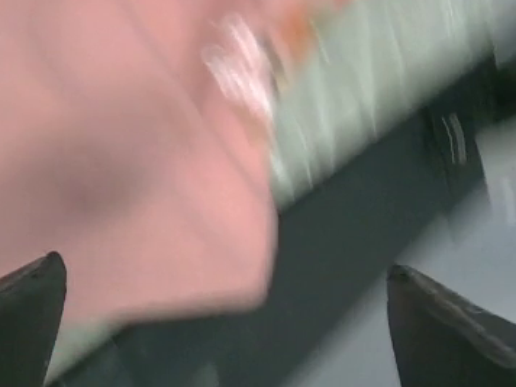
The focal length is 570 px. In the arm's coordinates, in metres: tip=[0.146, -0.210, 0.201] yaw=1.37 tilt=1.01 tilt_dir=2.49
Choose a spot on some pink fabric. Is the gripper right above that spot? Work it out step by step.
Pink fabric: pixel (15, 100)
Going straight down, the gripper lands at: (41, 231)
Error right in the picture ≈ -0.014 m
Error up in the picture ≈ 0.069 m
Picture right, in the arm's axes = (cos(yaw), sin(yaw)) = (cos(1.37), sin(1.37)) = (0.199, 0.980)
Picture up, in the arm's axes = (-sin(yaw), cos(yaw)) = (-0.980, 0.199)
Move = error right × picture right + error up × picture up = -0.014 × (0.199, 0.980) + 0.069 × (-0.980, 0.199) = (-0.070, 0.000) m
Goal = tip + move = (0.146, -0.210) + (-0.070, 0.000) = (0.076, -0.210) m
Distance to move = √((-0.070)² + 0.000²) = 0.070 m
Lined up (within 0.02 m)? 0.070 ≥ 0.02, so no
